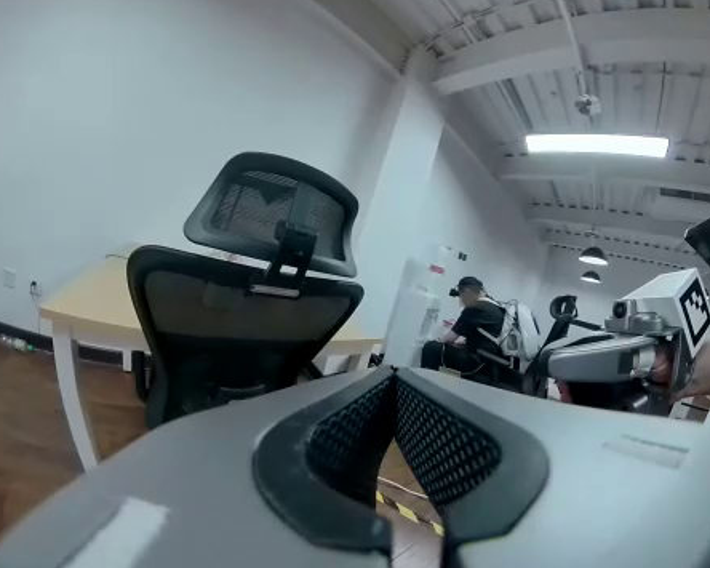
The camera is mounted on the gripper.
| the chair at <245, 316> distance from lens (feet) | 1.6 |
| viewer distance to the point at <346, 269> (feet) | 1.7 |
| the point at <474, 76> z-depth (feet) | 4.2 |
